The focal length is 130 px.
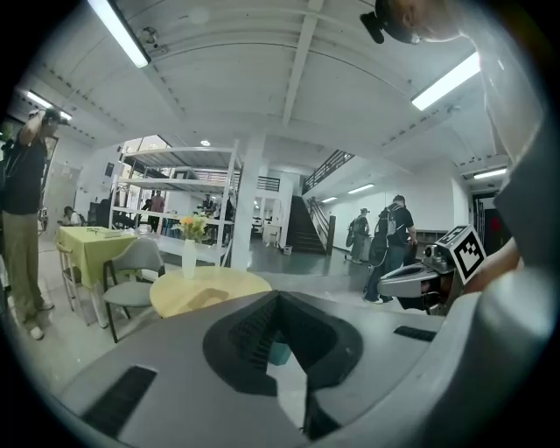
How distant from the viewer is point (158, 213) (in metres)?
1.244

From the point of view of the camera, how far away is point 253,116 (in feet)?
6.122

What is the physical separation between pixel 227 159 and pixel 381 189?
4.285 metres

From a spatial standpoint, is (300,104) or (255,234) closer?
(300,104)

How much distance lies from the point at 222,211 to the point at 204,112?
203.5 cm

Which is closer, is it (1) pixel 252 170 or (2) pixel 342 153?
(1) pixel 252 170

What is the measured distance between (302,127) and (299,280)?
8.596 feet

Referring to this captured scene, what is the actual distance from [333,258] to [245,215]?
294.6 centimetres

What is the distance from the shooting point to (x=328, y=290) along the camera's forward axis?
2.118m

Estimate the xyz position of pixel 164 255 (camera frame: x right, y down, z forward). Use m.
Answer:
(-2.055, 0.553, 1.874)

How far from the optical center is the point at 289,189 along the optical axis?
13.352 feet

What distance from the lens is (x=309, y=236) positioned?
4.718m

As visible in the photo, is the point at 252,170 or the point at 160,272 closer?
the point at 160,272

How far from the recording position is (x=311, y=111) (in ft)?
5.458

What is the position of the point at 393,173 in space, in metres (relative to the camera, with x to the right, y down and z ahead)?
(3.186, -1.416, 2.899)

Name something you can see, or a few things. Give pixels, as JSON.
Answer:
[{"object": "bin", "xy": [278, 353]}]

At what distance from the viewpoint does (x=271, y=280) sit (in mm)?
2015

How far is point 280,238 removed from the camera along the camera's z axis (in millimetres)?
4356
